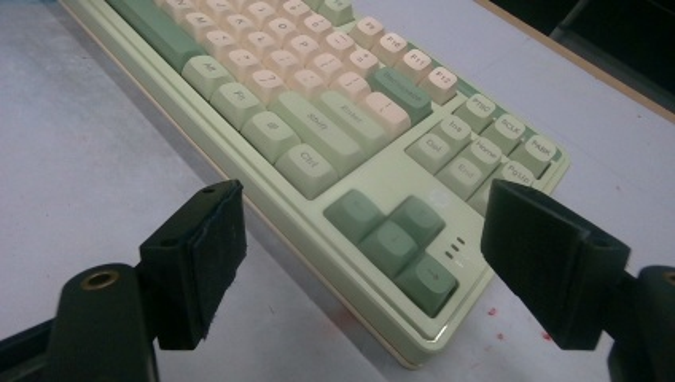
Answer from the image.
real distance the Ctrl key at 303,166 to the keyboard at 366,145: 3 centimeters
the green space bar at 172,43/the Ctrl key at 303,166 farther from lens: the green space bar
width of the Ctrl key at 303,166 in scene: 2 centimeters
